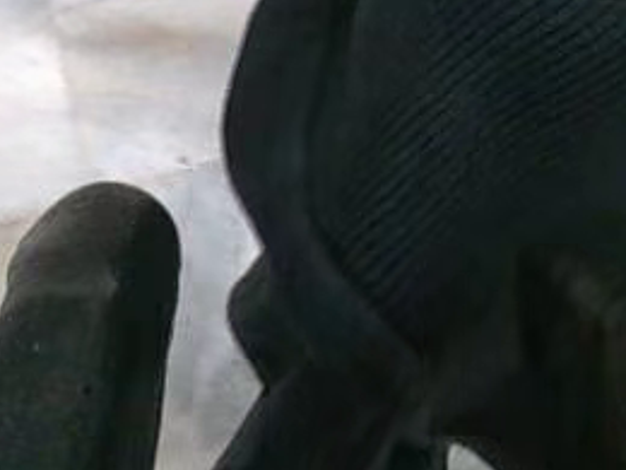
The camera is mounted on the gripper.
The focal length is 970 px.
> From this vantage point, how far off is the spot at pixel x=482, y=87?
9.8cm
> What's the camera depth reading for the cloth near x=514, y=107?
9.8cm
> From where this photo was taken, how far away is the spot at pixel x=463, y=304?
10.1cm
> From the camera, how far is the spot at pixel x=181, y=63?
89.5cm
> which one closer to camera, the spot at pixel x=63, y=136 or the spot at pixel x=304, y=181?
The spot at pixel x=304, y=181
> Tell me the distance from the viewpoint to the spot at pixel x=371, y=367.
10.6cm
> For this image, determine the depth of the spot at pixel x=355, y=312.
10.7cm
